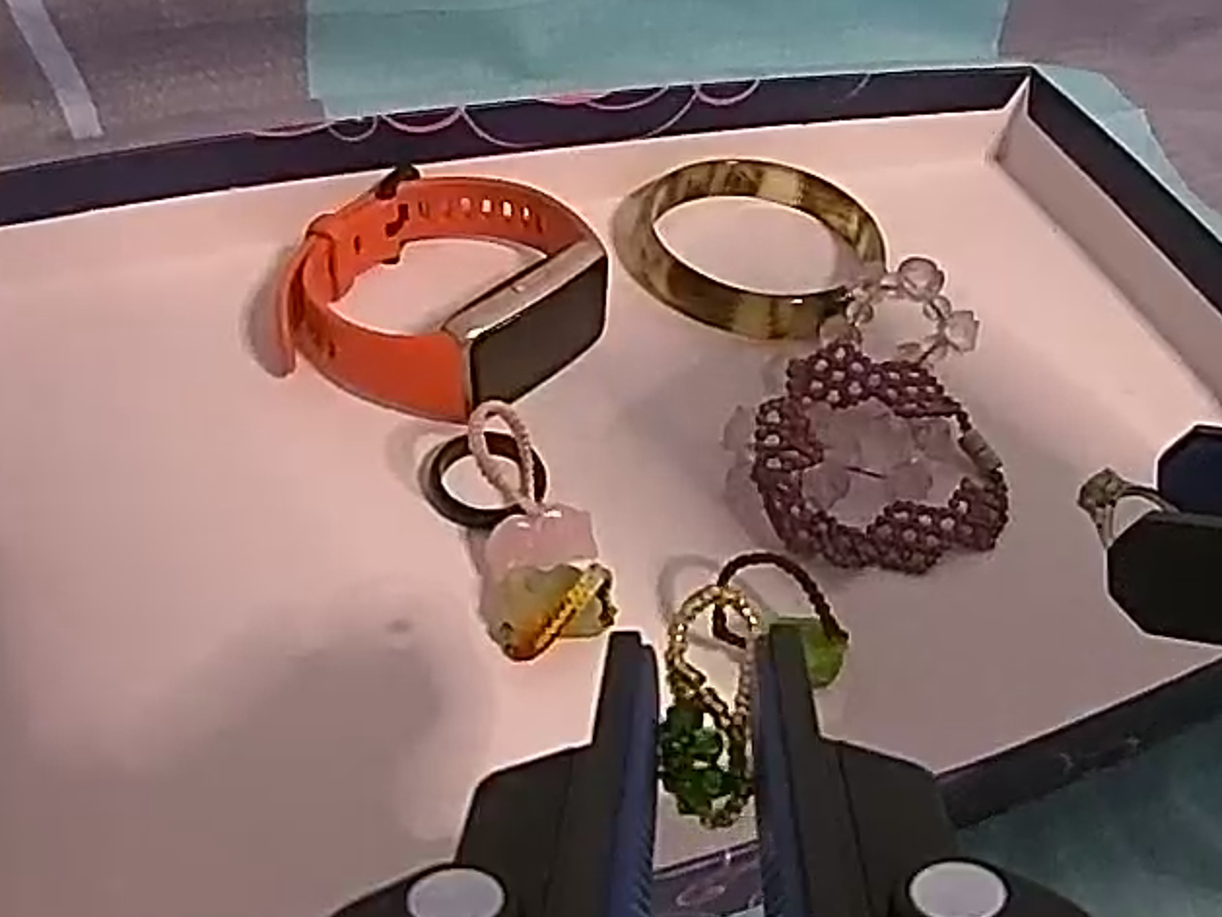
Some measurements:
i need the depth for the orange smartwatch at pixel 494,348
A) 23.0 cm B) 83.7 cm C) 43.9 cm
A)
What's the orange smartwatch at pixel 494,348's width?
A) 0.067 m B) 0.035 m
A)
